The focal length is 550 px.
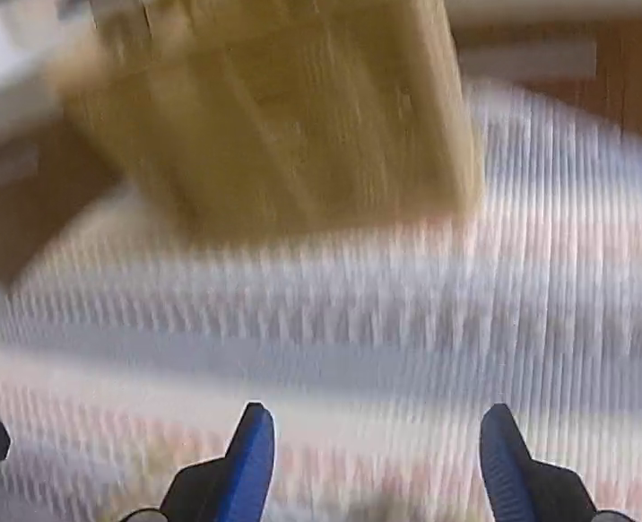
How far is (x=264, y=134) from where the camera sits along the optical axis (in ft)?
0.808

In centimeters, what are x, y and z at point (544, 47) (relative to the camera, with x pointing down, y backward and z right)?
(-14.3, -32.1, 14.3)

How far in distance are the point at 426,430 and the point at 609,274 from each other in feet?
0.374

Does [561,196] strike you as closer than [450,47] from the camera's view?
No

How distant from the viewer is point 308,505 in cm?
22.9

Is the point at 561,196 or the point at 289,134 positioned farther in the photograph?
the point at 561,196

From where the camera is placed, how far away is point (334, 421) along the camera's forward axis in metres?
0.248

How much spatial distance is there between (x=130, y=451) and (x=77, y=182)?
1.044 ft

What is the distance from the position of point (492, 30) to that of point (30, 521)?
1.377 ft

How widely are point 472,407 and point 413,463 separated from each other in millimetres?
36

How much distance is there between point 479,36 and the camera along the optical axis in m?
0.321

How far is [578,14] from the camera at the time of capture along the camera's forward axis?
11.47 inches

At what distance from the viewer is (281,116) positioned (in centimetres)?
23.6

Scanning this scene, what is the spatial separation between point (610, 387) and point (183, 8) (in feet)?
0.912

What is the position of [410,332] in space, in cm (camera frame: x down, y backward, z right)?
(3.4, -25.9, 4.2)

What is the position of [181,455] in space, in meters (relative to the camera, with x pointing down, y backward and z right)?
(0.099, -0.267, -0.074)

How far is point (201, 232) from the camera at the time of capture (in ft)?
1.070

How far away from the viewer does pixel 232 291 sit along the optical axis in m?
0.315

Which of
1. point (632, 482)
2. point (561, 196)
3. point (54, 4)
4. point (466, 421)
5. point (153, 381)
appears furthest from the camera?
point (54, 4)

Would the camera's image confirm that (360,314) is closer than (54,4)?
Yes

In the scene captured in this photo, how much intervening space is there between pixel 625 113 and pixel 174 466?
1.247ft

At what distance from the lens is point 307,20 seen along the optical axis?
19.2 cm

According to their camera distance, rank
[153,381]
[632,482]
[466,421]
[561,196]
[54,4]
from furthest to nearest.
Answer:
[54,4]
[153,381]
[561,196]
[466,421]
[632,482]
